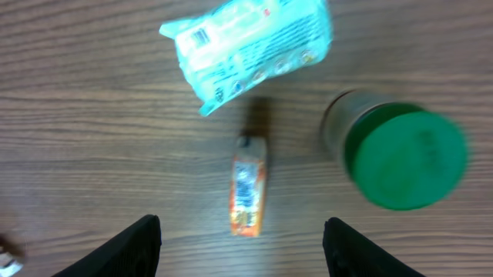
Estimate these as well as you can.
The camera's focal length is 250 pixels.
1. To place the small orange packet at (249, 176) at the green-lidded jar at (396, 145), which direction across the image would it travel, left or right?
right
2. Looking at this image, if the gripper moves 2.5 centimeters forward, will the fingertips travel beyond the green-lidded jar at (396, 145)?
no
